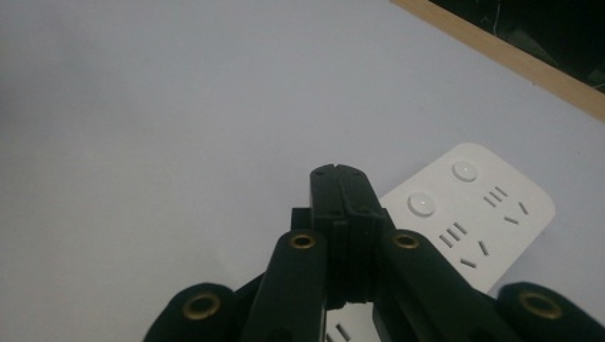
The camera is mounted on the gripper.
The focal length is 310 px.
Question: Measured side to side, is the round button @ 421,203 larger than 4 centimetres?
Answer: no

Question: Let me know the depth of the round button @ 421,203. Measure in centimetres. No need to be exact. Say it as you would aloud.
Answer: seventeen centimetres

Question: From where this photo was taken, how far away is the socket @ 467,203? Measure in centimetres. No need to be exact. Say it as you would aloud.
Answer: eighteen centimetres

